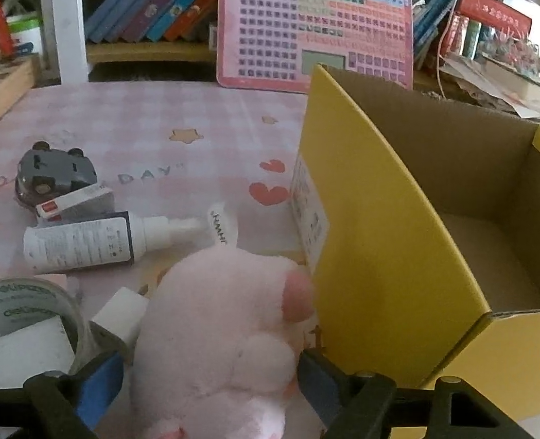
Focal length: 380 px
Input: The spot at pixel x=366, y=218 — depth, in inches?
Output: 6.9
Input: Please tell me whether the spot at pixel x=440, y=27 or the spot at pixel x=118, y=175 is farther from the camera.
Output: spot at pixel x=440, y=27
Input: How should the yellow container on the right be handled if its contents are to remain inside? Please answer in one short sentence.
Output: It should be kept upright, as its top is open.
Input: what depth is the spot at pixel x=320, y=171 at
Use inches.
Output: 9.6
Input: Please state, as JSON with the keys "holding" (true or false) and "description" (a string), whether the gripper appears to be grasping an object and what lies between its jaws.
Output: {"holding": false, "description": "A rounded pink object lies between the open jaws, but it does not appear to be grasped."}
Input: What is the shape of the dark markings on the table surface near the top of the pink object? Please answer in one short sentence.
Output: Several of the reddish markings there are heart-shaped.
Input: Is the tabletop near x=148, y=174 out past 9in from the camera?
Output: yes
